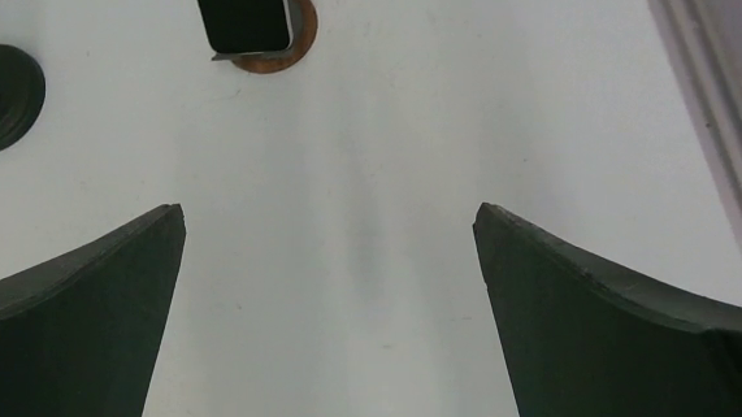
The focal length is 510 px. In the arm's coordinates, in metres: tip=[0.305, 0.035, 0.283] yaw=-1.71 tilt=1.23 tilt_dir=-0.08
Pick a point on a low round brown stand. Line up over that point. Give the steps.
Low round brown stand: pixel (302, 9)
Where the gripper would land: (383, 290)
Offset right in the image ≈ -0.064 m
Offset up in the image ≈ 0.248 m
Image right, in the arm's axes = (cos(yaw), sin(yaw)) = (cos(-1.71), sin(-1.71)) = (-0.139, -0.990)
Image up, in the arm's axes = (-sin(yaw), cos(yaw)) = (0.990, -0.139)
Move = offset right × image right + offset up × image up = -0.064 × (-0.139, -0.990) + 0.248 × (0.990, -0.139) = (0.254, 0.029) m
New position = tip + move = (0.305, 0.035) + (0.254, 0.029) = (0.559, 0.064) m
Distance to move = √(0.254² + 0.029²) = 0.256 m
Already lined up (within 0.02 m)? 0.256 ≥ 0.02, so no
